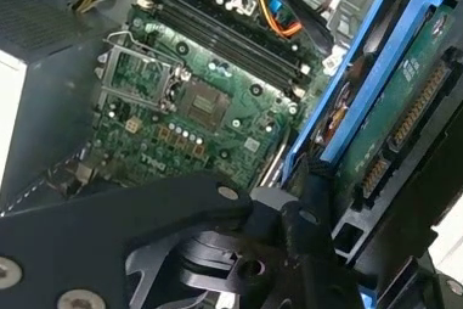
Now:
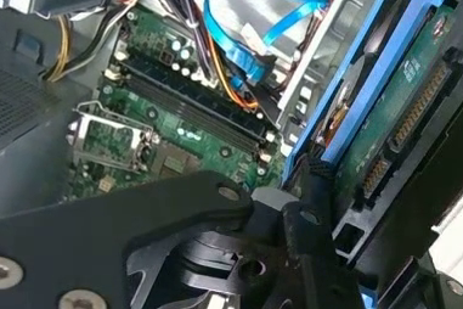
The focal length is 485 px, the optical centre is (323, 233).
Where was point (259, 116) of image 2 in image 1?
[294, 48]
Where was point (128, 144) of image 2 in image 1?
[156, 82]
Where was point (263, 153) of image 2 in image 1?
[296, 88]
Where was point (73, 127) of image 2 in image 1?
[103, 58]
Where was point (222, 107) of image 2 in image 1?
[256, 40]
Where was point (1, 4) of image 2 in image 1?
out of view
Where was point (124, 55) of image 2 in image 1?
out of view
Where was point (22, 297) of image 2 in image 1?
on the gripper
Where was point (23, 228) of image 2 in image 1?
on the gripper
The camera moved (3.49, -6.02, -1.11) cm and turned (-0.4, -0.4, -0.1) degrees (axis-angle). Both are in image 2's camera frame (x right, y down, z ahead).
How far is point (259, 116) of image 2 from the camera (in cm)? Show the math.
In image 1: (294, 48)
Lens distortion: small
Corrected for the turn = (294, 48) rotated by (0.4, 0.4, 0.1) degrees = (298, 44)
Disparity in y = 44 − 116 = -72 px
Pixels from centre = 44 − 233 = -189 px
Depth = (focal length × move down − pixels from centre × move ahead) ÷ disparity = (485 × (-6.02) − (-189) × (-1.11)) ÷ (-72) = (-2919.7 − 209.79) ÷ (-72) = -3129.49 ÷ (-72) = 43.5 cm
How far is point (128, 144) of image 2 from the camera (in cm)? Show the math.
In image 1: (156, 82)
Lens distortion: small
Corrected for the turn = (156, 82) rotated by (0.4, 0.4, 0.1) degrees = (160, 78)
Disparity in y = 78 − 144 = -66 px
Pixels from centre = 78 − 233 = -155 px
Depth = (focal length × move down − pixels from centre × move ahead) ÷ disparity = (485 × (-6.02) − (-155) × (-1.11)) ÷ (-66) = (-2919.7 − 172.05) ÷ (-66) = -3091.75 ÷ (-66) = 46.8 cm
